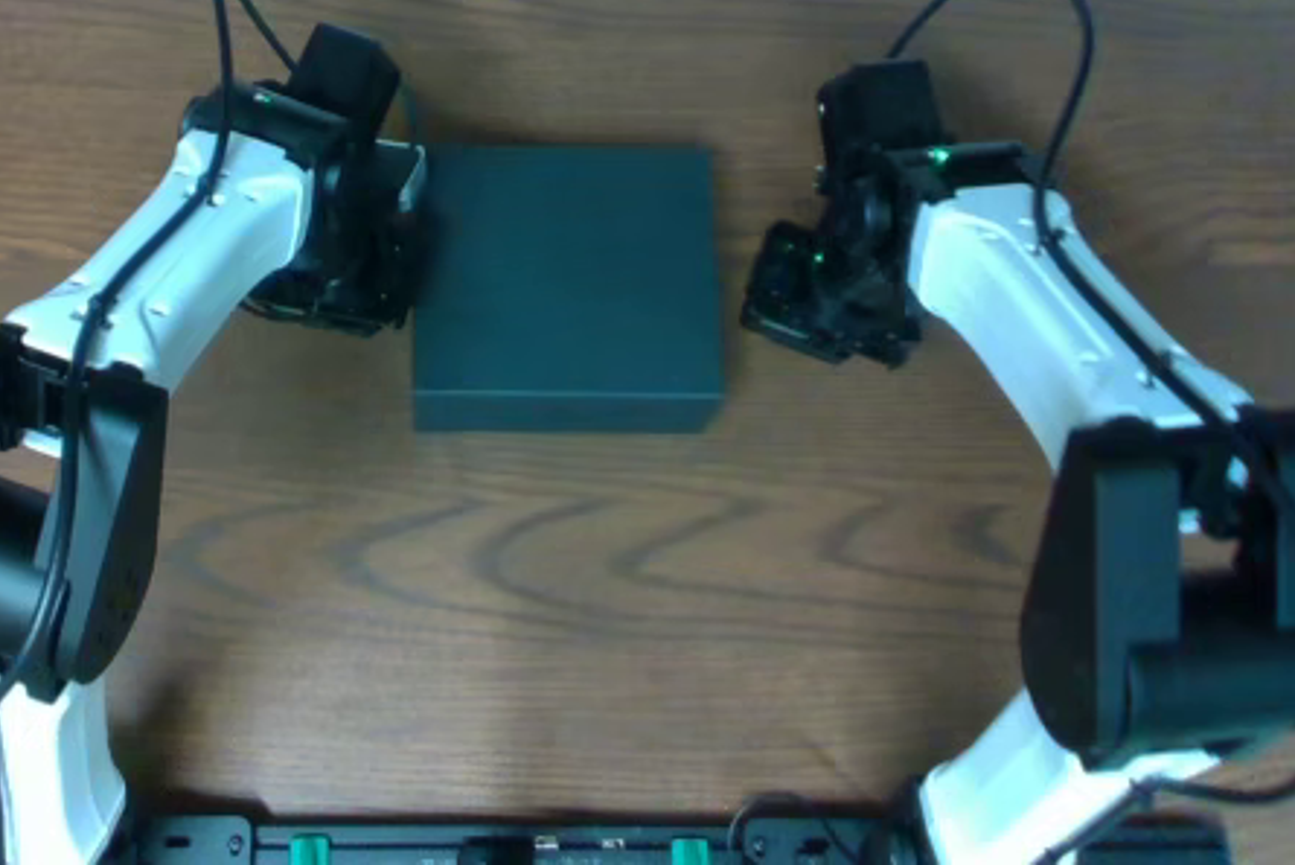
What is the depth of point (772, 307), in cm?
80.6
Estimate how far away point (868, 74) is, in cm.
71.4
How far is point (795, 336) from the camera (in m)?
0.812
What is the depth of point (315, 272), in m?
0.757
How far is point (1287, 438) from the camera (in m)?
0.458
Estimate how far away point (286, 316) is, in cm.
83.1
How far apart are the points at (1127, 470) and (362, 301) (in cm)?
46.0
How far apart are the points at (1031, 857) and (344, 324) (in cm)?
46.9
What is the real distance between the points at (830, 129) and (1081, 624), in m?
0.348
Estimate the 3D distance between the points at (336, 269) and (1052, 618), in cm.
42.0
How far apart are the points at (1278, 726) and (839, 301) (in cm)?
33.6
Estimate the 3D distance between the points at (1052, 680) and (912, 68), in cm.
35.0
